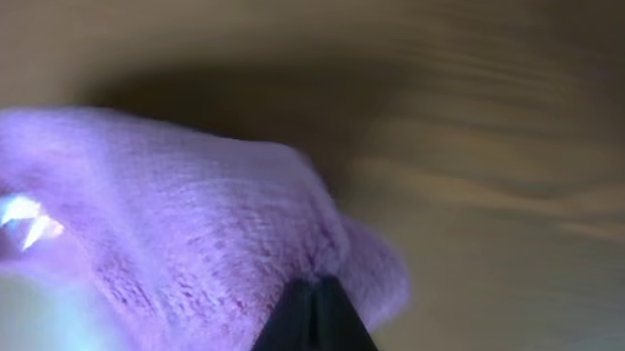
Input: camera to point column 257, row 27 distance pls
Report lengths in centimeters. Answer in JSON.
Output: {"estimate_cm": 22.1}
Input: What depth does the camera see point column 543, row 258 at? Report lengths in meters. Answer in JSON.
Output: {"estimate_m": 0.236}
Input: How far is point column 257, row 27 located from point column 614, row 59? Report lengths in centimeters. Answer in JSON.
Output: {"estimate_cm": 20.3}
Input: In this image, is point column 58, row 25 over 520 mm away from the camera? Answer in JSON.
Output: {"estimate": false}
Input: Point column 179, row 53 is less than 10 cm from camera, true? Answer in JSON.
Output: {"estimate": false}
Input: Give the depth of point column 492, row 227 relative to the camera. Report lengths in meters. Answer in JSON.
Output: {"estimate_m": 0.233}
